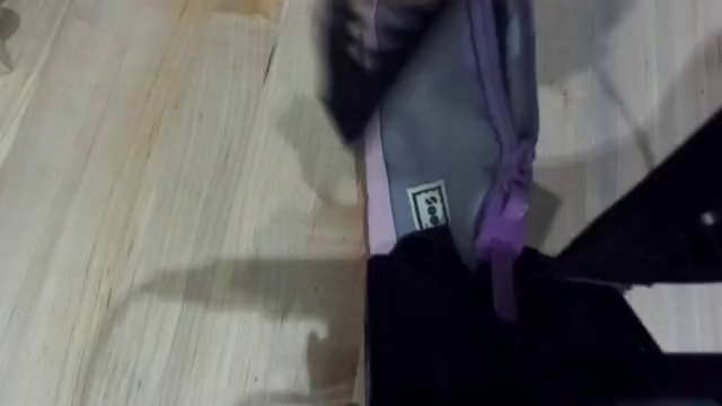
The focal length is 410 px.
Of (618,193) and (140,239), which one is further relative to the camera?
(618,193)

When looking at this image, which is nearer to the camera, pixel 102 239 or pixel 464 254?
pixel 464 254

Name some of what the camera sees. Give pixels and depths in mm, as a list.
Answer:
- bag [451, 148]: 186 mm

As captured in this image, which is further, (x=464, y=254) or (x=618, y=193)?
(x=618, y=193)

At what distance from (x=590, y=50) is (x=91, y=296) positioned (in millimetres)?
376

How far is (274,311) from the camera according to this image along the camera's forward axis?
0.241m

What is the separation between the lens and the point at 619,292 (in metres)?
0.152

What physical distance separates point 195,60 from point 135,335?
177mm

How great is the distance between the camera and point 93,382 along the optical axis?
223mm

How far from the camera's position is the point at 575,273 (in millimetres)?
162

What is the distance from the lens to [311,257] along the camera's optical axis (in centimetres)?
25.1

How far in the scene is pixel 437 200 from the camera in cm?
19.0

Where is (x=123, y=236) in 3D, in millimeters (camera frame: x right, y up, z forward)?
(-139, -17, 243)

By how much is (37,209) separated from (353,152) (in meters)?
0.192

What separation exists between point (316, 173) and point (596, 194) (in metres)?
0.191

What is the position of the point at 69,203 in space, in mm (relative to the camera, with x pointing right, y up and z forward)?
(-172, 2, 244)

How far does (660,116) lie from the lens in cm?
30.2

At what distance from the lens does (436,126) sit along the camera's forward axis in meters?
0.191
